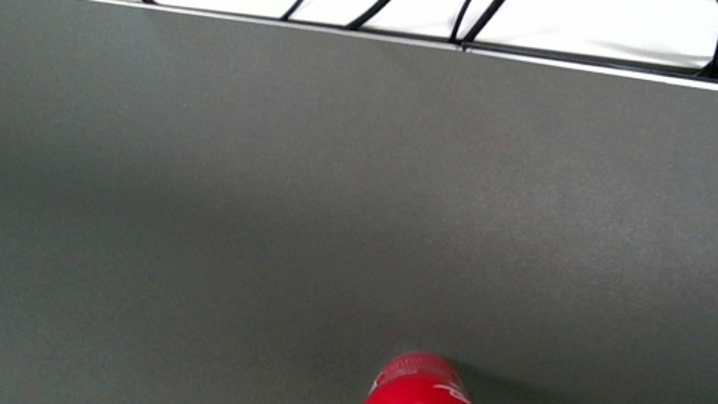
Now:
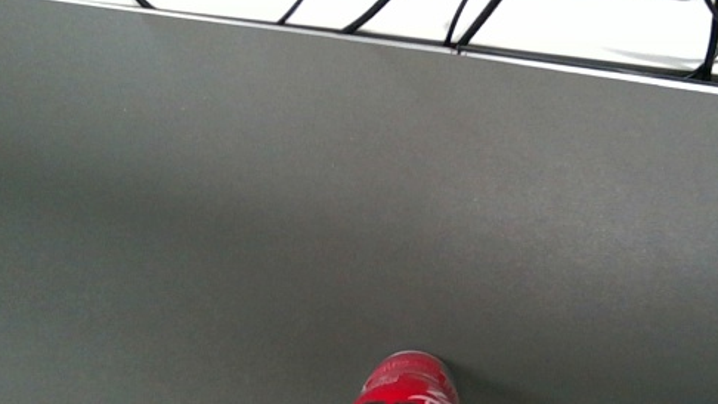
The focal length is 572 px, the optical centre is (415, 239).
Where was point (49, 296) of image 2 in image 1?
[48, 295]
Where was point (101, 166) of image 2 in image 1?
[101, 163]
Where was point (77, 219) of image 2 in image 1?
[77, 217]
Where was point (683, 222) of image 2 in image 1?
[691, 221]
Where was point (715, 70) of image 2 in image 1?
out of view
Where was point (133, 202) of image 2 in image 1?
[134, 199]
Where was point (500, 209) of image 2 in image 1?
[505, 207]
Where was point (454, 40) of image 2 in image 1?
[459, 37]
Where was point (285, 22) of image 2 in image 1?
[289, 18]
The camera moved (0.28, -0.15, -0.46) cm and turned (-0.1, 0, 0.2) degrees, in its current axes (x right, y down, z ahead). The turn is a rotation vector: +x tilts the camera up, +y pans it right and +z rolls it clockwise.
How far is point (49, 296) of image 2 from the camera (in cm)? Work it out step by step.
Match in image 1: (48, 295)
Lens distortion: small
Without the rotation = (48, 295) rotated by (0.1, 0, -0.2) degrees = (48, 295)
Parallax in x = 48 - 49 = -1 px, too small to triangulate
Depth by eye ~ 33.3 cm
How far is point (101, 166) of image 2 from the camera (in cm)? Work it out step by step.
Match in image 1: (101, 163)
Lens distortion: small
Without the rotation = (101, 163) rotated by (0.1, 0, -0.2) degrees = (101, 163)
Parallax in y = 163 - 166 = -3 px, too small to triangulate
Depth by eye ~ 34.3 cm
